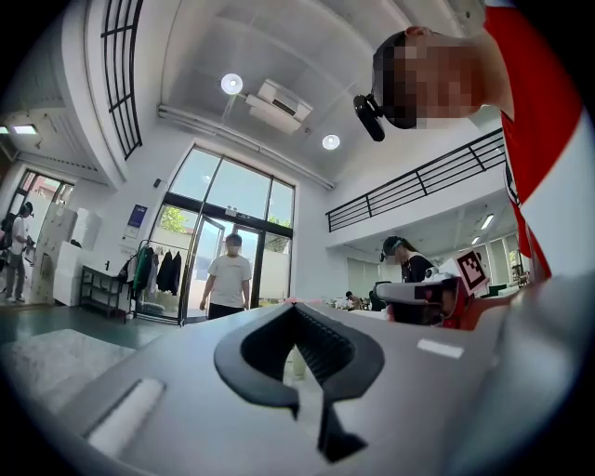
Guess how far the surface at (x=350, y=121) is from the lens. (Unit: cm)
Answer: approximately 376 cm
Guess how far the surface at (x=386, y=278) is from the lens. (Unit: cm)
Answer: approximately 645 cm
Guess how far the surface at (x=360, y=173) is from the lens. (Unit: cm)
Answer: approximately 430 cm
